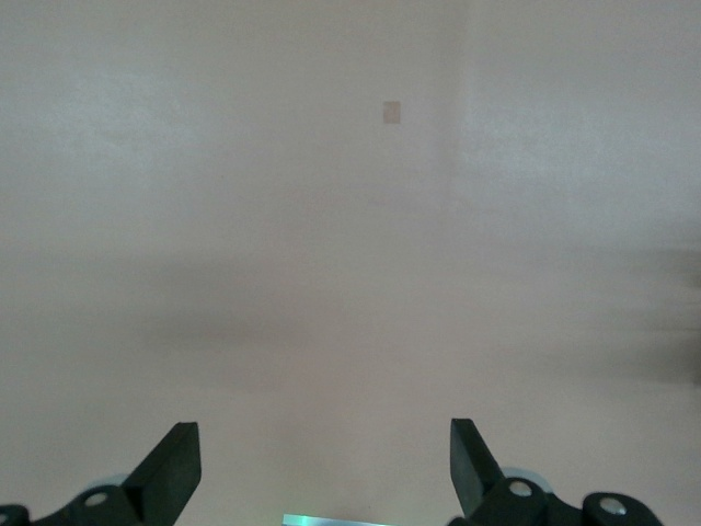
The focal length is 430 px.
| camera-to-point [99, 408] distance | 26 in. |
| point [198, 185] camera range | 24 in. |
| point [253, 70] distance from viewpoint | 23 in. |
| estimated 3D distance, point [99, 408] to point [628, 189] | 33 in. |
| point [518, 41] camera depth | 22 in. |
| distance camera to point [248, 156] | 23 in. |
